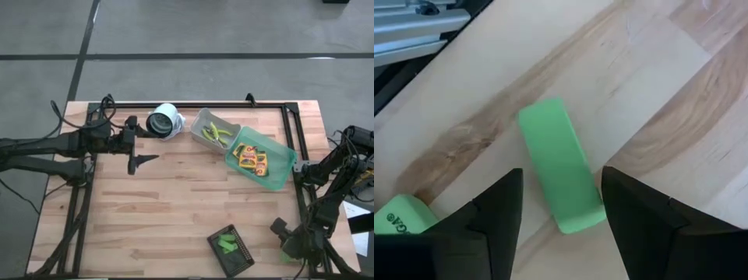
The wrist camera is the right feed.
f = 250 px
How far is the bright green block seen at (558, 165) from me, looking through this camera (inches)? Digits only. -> 4.0
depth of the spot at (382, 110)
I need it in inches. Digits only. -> 4.8
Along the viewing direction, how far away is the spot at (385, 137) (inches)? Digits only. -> 4.8
